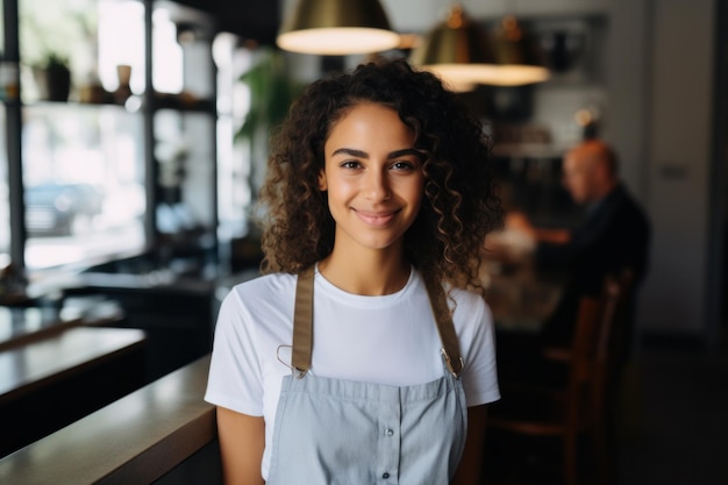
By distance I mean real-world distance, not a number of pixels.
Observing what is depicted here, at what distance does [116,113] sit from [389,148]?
3845 mm

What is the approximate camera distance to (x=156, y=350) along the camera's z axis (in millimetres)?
3568

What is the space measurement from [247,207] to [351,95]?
198 inches

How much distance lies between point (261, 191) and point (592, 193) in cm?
301

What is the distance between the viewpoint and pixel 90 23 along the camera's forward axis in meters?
4.73

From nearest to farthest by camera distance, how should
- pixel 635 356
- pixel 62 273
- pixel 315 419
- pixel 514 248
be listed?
pixel 315 419, pixel 62 273, pixel 514 248, pixel 635 356

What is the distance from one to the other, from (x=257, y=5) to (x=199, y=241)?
2.11m

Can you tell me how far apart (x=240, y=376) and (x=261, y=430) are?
4.8 inches

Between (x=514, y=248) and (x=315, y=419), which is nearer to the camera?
(x=315, y=419)

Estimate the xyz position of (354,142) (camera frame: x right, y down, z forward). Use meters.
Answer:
(-0.02, -0.20, 1.61)

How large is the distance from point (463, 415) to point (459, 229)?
411 mm

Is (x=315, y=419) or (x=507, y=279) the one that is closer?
(x=315, y=419)

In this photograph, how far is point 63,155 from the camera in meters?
4.46

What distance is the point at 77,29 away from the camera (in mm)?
4594

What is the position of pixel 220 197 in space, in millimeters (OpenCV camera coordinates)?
(-1146, -362, 6402)

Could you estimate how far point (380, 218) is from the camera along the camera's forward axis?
1.60m

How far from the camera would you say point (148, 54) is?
5.23 m

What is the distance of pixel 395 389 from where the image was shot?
1.54 meters

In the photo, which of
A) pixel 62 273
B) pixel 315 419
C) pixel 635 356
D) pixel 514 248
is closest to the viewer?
pixel 315 419

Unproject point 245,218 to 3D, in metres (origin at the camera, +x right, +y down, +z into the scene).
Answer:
(-1.01, -0.21, 6.84)

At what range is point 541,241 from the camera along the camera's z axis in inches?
253

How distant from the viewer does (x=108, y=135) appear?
16.3ft

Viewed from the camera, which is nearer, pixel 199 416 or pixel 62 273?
pixel 199 416
